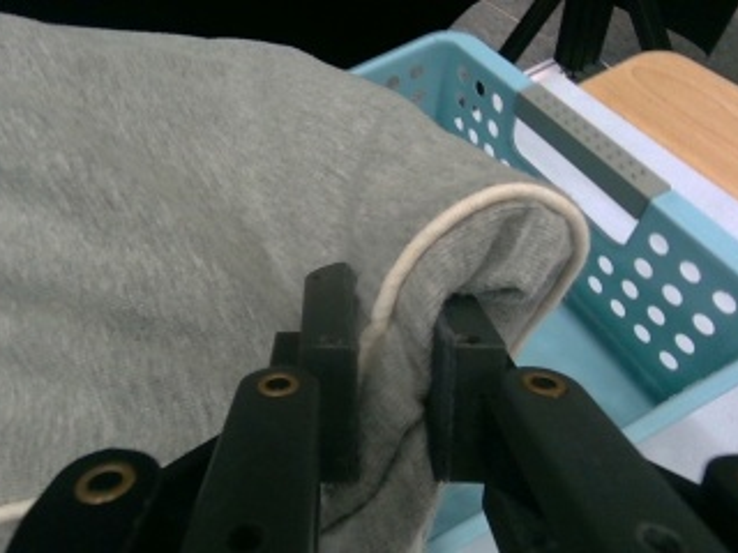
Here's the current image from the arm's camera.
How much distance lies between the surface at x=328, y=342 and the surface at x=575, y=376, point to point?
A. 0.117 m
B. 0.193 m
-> B
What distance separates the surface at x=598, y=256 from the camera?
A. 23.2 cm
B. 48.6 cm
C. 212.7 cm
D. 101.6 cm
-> A
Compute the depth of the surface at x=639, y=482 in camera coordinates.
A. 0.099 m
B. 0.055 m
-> B
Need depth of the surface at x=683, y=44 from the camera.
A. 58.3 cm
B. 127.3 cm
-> B
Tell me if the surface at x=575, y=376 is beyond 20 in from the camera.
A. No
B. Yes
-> A
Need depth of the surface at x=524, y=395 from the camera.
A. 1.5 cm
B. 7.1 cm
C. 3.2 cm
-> B
